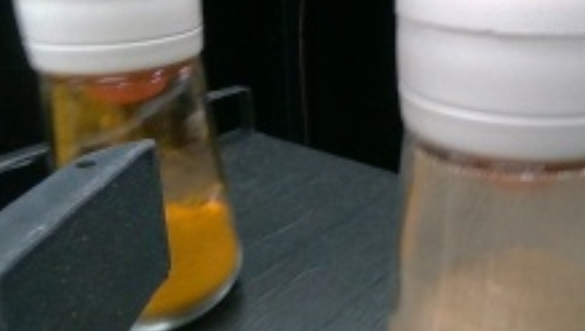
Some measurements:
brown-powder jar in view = true
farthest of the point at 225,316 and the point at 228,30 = the point at 228,30
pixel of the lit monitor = not visible
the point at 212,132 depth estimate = 8.8 inches
